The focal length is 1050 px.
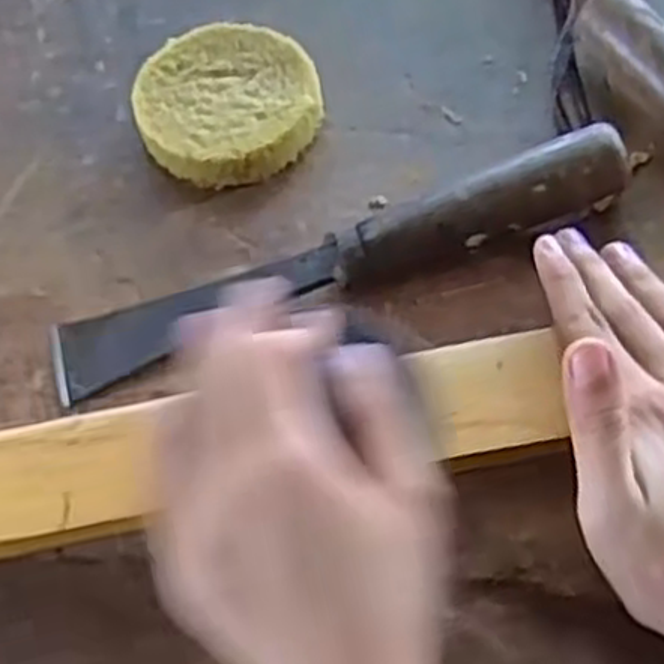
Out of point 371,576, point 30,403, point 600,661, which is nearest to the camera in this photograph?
point 371,576

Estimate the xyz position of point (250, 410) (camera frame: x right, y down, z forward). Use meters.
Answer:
(-0.026, 0.025, 0.347)

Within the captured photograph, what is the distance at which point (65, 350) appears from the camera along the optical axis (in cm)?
43.2

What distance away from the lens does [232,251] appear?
441 mm

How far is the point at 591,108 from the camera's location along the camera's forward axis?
0.448 metres

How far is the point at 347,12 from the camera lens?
1.610 feet

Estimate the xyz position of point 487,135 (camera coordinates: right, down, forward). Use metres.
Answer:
(0.068, -0.085, 0.451)

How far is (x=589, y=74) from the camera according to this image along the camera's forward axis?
45.6 cm

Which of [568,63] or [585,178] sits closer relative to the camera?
[585,178]

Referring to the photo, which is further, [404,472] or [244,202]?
[244,202]

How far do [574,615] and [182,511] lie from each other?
0.145 m

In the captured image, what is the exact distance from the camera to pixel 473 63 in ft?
1.532

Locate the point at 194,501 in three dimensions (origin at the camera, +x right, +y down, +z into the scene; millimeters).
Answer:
(-44, 55, 351)

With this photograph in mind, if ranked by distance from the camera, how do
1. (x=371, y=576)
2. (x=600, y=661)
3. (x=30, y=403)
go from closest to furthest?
1. (x=371, y=576)
2. (x=600, y=661)
3. (x=30, y=403)

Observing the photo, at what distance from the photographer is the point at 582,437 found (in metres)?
0.331

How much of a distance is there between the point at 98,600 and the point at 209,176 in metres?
0.173

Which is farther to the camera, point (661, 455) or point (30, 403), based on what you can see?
point (30, 403)

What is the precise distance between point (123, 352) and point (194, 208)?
6.9 centimetres

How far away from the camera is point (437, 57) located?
0.472 metres

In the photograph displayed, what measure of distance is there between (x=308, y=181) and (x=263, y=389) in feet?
0.443

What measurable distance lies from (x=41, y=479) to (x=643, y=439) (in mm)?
211

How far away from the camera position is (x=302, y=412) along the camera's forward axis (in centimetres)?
34.2
